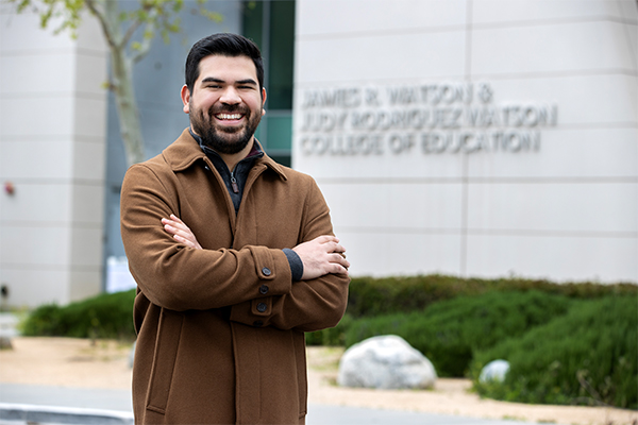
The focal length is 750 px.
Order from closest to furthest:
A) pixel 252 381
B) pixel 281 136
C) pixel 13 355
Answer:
pixel 252 381, pixel 13 355, pixel 281 136

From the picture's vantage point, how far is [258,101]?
287cm

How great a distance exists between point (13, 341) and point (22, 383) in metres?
3.93

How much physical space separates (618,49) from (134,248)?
39.6ft

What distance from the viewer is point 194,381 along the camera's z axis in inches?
102

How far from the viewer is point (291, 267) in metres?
2.80

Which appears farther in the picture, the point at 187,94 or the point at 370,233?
the point at 370,233

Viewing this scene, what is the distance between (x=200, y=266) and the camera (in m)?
2.61

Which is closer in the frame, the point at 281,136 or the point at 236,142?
the point at 236,142

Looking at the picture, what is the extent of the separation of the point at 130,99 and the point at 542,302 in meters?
6.75

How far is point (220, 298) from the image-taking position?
8.56ft

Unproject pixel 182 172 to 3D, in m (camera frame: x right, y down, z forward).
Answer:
(-0.51, -0.15, 2.80)

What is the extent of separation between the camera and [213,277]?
8.53ft

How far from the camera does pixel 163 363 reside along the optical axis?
2.62 metres

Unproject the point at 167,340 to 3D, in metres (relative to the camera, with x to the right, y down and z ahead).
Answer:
(-0.53, 0.45, 2.64)

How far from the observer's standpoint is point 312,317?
9.17ft

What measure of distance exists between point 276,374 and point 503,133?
36.6 ft

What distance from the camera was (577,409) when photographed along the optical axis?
7.56 metres

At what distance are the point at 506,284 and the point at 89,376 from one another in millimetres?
6604

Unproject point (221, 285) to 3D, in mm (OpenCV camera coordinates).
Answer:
(-337, 253, 2602)

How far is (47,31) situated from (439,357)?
11.8 metres

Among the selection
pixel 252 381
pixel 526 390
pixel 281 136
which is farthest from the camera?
pixel 281 136

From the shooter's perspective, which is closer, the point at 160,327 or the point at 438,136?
the point at 160,327
